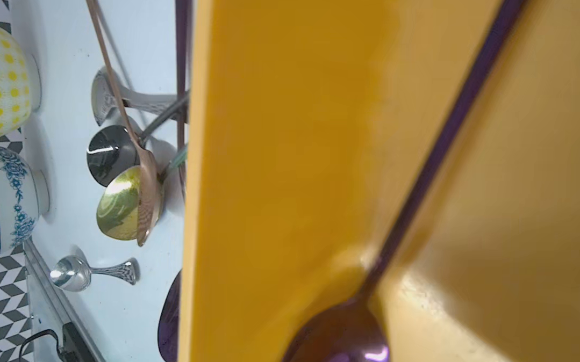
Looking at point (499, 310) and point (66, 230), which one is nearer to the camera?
point (499, 310)

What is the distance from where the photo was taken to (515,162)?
9.9cm

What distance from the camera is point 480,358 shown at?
0.11 m

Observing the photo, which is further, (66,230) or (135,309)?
(66,230)

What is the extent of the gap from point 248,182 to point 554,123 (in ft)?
0.24

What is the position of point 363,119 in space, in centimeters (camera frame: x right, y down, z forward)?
(2.2, -1.7, 11.4)

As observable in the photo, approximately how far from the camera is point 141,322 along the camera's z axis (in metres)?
0.27

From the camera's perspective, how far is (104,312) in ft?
1.02

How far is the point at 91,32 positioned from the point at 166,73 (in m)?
0.10

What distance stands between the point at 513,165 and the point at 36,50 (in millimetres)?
407

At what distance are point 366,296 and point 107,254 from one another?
244 millimetres

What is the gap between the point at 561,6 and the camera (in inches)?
3.49

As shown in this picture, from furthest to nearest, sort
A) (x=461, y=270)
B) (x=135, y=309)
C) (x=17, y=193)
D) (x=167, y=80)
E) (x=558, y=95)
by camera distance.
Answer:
(x=17, y=193), (x=135, y=309), (x=167, y=80), (x=461, y=270), (x=558, y=95)

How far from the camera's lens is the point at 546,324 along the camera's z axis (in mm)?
101

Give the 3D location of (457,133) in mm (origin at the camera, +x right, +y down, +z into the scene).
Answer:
(46, -12, 107)

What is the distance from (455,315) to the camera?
11.5 centimetres

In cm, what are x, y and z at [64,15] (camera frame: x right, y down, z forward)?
(-18.7, -12.8, 28.1)

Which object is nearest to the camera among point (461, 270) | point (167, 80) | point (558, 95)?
point (558, 95)

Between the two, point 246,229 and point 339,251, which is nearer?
point 246,229

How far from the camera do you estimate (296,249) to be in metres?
0.11

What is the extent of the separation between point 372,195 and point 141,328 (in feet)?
0.74

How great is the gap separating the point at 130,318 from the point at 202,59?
0.869 feet

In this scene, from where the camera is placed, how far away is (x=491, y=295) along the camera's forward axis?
0.11 meters
